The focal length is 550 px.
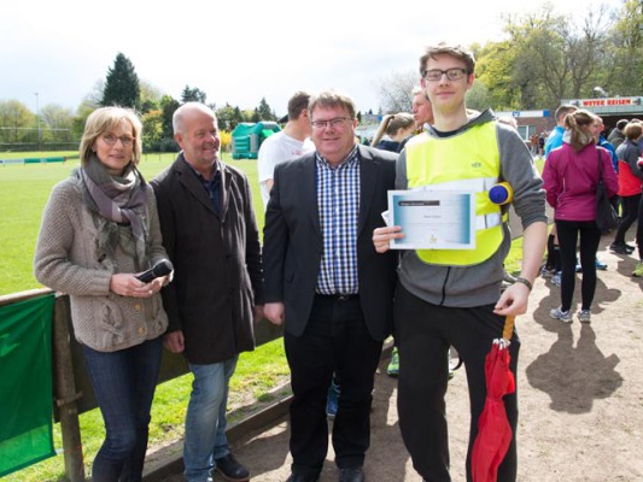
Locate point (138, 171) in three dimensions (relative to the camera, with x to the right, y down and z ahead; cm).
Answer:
(-95, -36, 281)

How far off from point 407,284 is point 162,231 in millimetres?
1325

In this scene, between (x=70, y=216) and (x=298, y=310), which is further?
(x=298, y=310)

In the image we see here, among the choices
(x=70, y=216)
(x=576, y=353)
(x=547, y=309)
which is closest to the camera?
(x=70, y=216)

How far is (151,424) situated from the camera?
4103mm

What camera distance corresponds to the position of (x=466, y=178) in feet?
8.47

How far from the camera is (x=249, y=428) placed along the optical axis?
4.01 meters

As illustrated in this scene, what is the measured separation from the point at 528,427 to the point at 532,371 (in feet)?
3.62

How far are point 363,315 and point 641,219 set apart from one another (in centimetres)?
698

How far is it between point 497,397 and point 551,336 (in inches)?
149

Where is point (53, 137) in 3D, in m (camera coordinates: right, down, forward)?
(-35.11, -13.53, 71.15)

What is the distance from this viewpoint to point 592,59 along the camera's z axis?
185 feet

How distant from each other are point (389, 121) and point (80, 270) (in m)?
3.64

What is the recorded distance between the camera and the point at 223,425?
354cm

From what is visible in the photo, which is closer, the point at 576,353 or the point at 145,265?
the point at 145,265

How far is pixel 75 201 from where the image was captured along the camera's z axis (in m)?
2.51

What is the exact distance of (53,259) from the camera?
2.46 metres

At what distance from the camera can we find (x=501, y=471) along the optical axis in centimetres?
266

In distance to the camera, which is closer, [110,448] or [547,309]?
[110,448]

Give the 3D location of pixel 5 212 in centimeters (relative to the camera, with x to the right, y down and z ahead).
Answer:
(-977, -88, 1675)

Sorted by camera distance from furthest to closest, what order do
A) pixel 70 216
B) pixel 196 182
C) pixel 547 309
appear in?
pixel 547 309 > pixel 196 182 > pixel 70 216

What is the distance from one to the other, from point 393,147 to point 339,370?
8.25 ft

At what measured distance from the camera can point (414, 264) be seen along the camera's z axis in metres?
2.81
